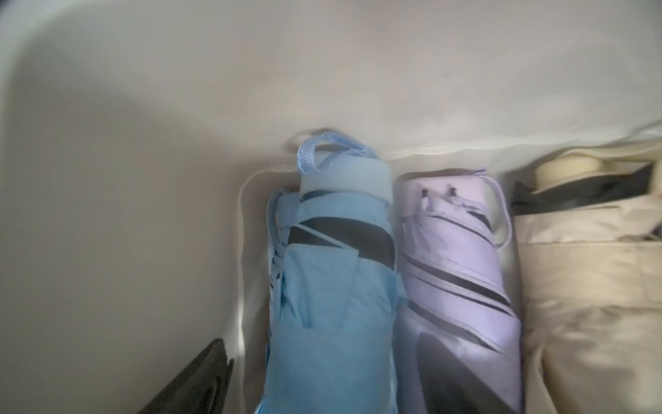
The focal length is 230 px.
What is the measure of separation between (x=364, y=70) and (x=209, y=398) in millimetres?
112

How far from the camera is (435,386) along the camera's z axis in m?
0.081

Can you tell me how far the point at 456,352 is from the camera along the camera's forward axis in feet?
0.432

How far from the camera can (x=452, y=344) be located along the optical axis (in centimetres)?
13.3

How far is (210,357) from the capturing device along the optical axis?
8.0 centimetres

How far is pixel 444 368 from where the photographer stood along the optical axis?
7.5 centimetres

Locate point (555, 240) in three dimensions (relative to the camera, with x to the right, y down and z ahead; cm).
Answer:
(13.5, 1.5, 13.5)

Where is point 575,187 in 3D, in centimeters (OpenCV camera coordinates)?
(13.5, -1.4, 12.5)

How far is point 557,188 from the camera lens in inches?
5.12

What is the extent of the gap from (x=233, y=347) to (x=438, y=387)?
0.159m

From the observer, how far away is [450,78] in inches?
2.91

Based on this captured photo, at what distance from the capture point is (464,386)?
0.066 meters

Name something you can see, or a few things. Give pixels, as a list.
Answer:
- light blue umbrella (333, 286)
